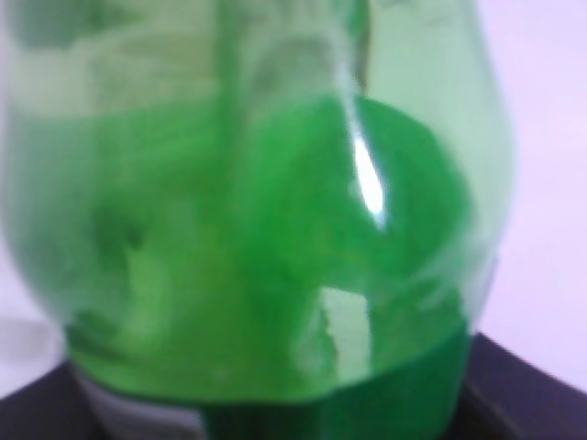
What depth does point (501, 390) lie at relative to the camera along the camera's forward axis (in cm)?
6.5

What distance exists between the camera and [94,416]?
0.197 ft

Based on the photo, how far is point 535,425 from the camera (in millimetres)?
55

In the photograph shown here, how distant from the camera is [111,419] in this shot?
60 mm

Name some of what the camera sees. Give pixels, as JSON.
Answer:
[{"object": "sprite", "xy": [267, 230]}]

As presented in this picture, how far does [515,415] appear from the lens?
0.191 feet
